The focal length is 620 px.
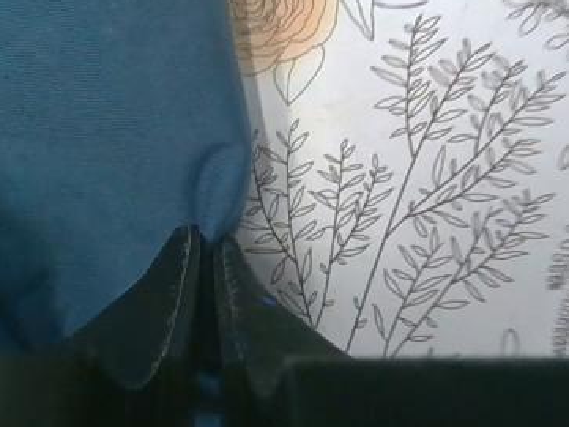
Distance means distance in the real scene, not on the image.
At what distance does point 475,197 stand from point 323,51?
0.050 meters

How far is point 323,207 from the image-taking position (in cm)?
15.6

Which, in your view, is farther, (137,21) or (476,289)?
(476,289)

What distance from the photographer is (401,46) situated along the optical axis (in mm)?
148

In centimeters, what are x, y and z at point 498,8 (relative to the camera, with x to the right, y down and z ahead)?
(4.9, -4.8, 14.6)

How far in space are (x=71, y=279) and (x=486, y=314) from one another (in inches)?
4.05

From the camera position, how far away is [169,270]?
0.379 ft

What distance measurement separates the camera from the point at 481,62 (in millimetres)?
148

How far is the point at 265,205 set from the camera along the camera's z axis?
156 mm

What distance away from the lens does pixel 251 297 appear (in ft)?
0.337

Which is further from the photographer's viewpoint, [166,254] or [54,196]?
[54,196]

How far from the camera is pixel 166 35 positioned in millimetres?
134

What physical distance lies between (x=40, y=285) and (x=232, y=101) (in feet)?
0.223

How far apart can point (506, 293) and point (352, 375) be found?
0.433 ft

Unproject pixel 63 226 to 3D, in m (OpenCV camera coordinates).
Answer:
(-0.054, 0.003, 0.148)

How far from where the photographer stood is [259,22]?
148 millimetres

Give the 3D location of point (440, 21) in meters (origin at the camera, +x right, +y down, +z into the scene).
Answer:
(0.036, -0.045, 0.147)

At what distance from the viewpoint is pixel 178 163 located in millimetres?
142

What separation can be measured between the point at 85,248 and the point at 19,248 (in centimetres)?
1.7

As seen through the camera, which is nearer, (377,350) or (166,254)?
(166,254)
